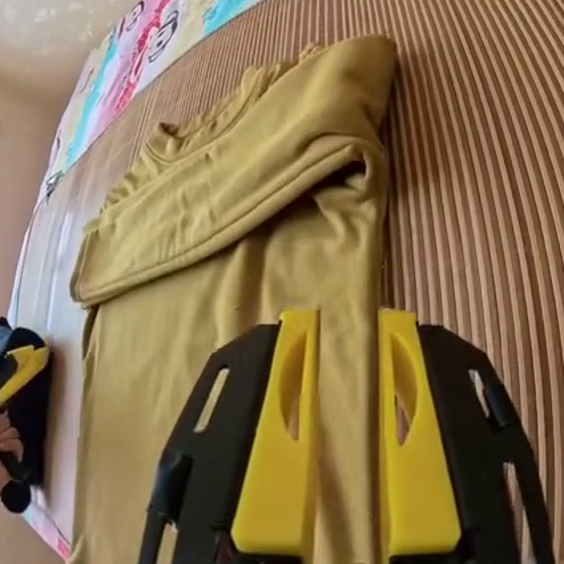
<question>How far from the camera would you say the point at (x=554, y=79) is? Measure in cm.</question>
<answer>Its depth is about 20.5 centimetres.</answer>
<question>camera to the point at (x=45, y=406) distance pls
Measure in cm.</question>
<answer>64.9 centimetres from the camera.</answer>
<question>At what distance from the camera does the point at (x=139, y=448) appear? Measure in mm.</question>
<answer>It's 392 millimetres away.</answer>
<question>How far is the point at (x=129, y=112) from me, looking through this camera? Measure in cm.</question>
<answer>Maybe 75.0 centimetres.</answer>
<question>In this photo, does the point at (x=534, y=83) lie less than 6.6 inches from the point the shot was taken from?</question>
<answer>nope</answer>
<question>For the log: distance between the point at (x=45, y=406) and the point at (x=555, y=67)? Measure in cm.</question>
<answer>The distance is about 90.1 centimetres.</answer>
